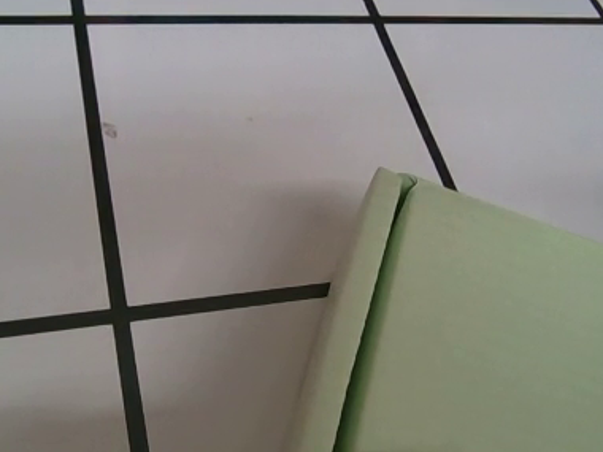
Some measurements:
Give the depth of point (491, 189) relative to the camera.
Approx. 19.5 cm.
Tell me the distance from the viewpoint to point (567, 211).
Approx. 19.8 cm.
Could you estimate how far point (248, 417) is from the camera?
Approx. 13.8 cm.
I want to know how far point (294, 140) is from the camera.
Approx. 18.7 cm.
